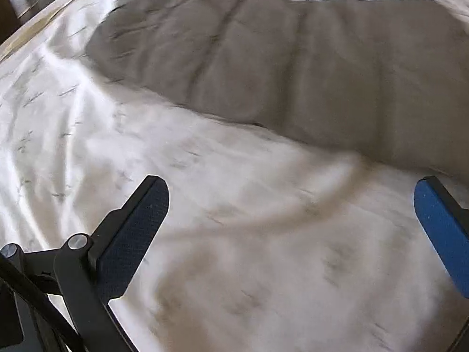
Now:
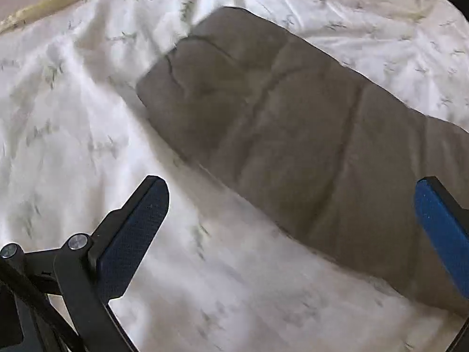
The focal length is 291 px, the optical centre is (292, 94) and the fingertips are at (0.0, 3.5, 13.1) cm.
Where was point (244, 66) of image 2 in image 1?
[146, 12]
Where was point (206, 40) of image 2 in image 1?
[121, 7]
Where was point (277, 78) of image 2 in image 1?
[168, 11]
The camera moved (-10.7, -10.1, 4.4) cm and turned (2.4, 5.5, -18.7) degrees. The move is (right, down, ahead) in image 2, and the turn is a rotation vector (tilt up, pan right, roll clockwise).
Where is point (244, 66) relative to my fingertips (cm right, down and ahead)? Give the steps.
Match in image 1: (146, 12)
Lens distortion: too large to triangulate
Estimated depth: about 21.2 cm
Right of the camera = (x - centre x) * depth / focal length = (244 - 292) * 21.2 / 291 = -3.5 cm
Down from the camera = (y - centre y) * depth / focal length = (66 - 94) * 21.2 / 291 = -2.0 cm
Offset = (right, down, depth) - fingertips = (-3.5, -2.0, 21.2) - (0.0, 3.5, 13.1) = (-3.5, -5.5, 8.1) cm
Between the fingers? no
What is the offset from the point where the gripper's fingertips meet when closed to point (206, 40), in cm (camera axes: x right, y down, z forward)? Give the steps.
Match in image 1: (121, 7)
Lens distortion: too large to triangulate
Estimated depth: about 21.4 cm
Right of the camera: about -6.6 cm
Down from the camera: about -4.1 cm
Offset = (right, down, depth) - fingertips = (-6.6, -4.1, 21.4) - (0.0, 3.5, 13.1) = (-6.6, -7.6, 8.3) cm
Between the fingers? no
